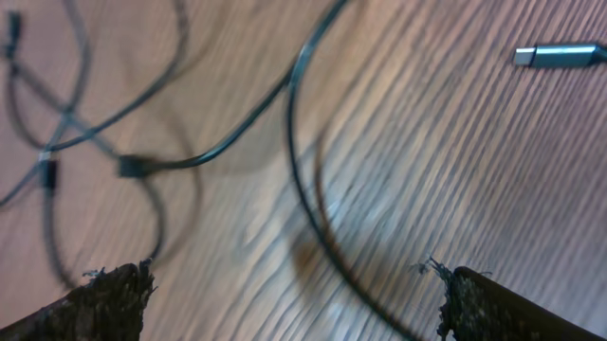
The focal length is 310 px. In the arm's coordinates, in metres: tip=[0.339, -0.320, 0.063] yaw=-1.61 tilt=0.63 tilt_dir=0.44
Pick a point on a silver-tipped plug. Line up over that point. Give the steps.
Silver-tipped plug: at (560, 55)
Spot straight below the gripper: (345, 250)
Error right in the image ≈ 0.099 m
Error up in the image ≈ 0.092 m
Image right, in the arm's axes = (cos(yaw), sin(yaw)) = (cos(-1.61), sin(-1.61)) = (-0.039, -0.999)
Image up, in the arm's axes = (-sin(yaw), cos(yaw)) = (0.999, -0.039)
Move = error right * image right + error up * image up = 0.099 * (-0.039, -0.999) + 0.092 * (0.999, -0.039) = (0.088, -0.102) m
Target = tip + move = (0.339, -0.320) + (0.088, -0.102) = (0.427, -0.422) m
Distance to move = sqrt(0.088^2 + (-0.102)^2) = 0.135 m
Lined up before the move (within 0.02 m)? 0.135 >= 0.02, so no
